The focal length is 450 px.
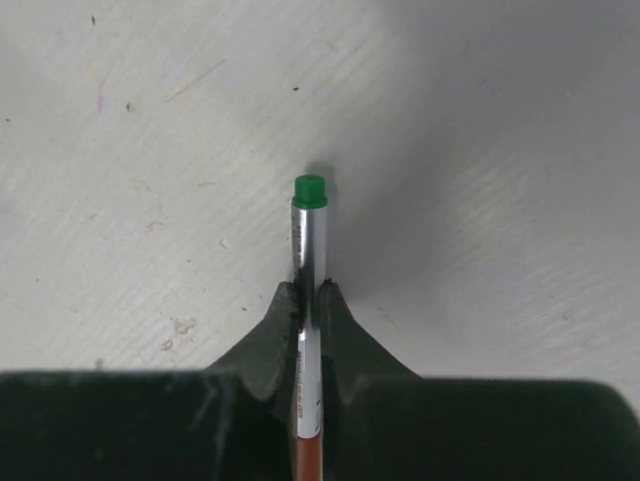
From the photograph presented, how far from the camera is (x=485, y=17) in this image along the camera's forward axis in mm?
110

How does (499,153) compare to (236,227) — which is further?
(236,227)

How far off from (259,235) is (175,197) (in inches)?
1.21

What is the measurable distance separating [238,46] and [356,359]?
0.296 feet

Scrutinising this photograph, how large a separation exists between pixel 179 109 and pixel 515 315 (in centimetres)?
12.2

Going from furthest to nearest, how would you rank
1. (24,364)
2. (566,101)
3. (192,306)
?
(24,364) > (192,306) > (566,101)

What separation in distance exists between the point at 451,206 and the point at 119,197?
0.356 feet

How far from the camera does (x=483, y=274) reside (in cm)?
13.8

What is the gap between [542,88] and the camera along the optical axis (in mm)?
114

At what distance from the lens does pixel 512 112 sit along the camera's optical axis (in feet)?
0.39

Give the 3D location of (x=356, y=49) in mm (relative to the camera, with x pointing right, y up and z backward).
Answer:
(10, 50, -118)

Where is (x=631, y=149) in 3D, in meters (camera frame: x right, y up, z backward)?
(0.080, 0.023, -0.115)

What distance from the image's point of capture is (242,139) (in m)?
0.14

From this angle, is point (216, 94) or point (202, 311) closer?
point (216, 94)

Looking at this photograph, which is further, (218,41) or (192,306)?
(192,306)

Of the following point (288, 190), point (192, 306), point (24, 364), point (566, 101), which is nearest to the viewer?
point (566, 101)

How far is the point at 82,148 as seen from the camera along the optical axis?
147mm

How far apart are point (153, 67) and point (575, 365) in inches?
6.34

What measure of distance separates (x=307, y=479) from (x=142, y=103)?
0.15 m

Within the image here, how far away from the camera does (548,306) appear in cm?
13.8

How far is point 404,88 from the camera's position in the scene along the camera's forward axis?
0.12 metres

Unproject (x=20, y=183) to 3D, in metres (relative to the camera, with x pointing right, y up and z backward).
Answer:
(-0.107, 0.020, -0.157)

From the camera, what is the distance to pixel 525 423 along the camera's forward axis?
0.106 feet
